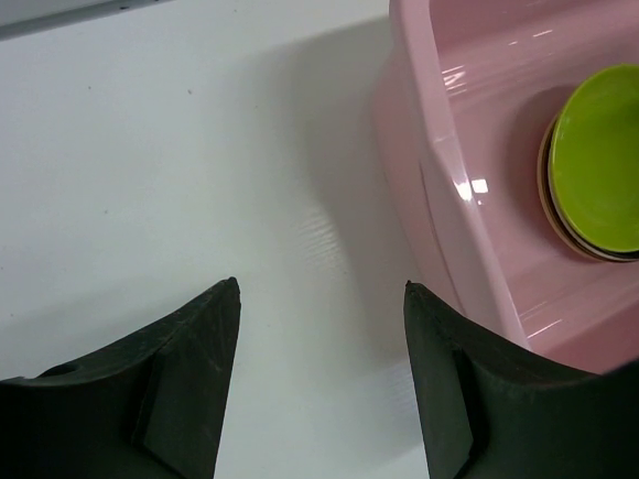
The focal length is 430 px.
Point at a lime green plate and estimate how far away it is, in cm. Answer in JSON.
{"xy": [619, 165], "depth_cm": 36.4}
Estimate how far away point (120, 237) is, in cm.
30.2
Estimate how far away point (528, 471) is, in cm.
6.0
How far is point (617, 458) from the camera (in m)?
0.042
